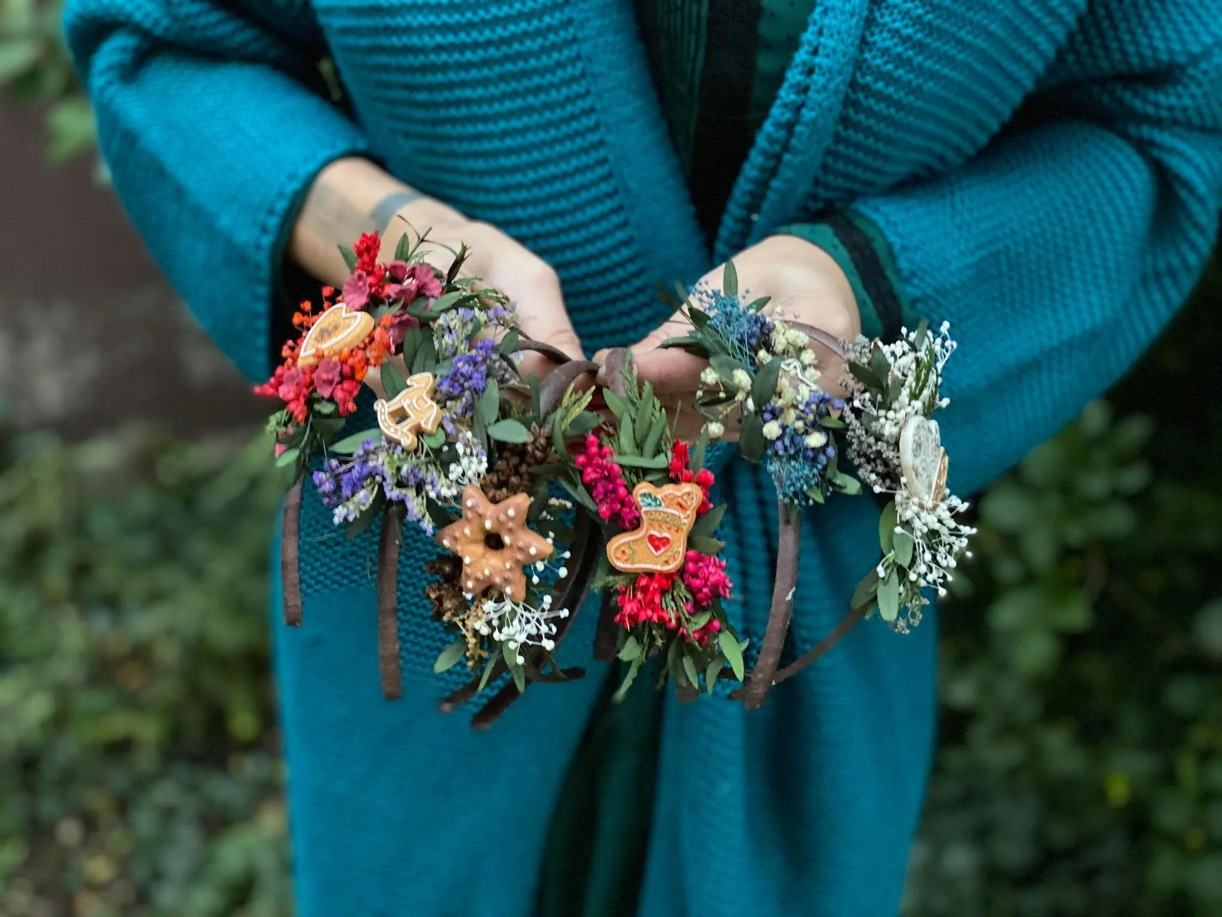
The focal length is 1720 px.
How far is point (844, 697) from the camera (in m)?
1.132
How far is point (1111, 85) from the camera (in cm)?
109.9
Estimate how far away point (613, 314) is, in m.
1.111
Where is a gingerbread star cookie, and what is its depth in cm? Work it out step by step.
Position in the image: (495, 543)
Endpoints: (468, 487), (520, 599)
Size in pixels = √((520 − 468)² + (599 − 487)²) = 123 px
Actual size ≈ 6.3 cm
Depth = focal length × actual size / size in pixels = 1720 × 6.3 / 123 = 88.1 cm
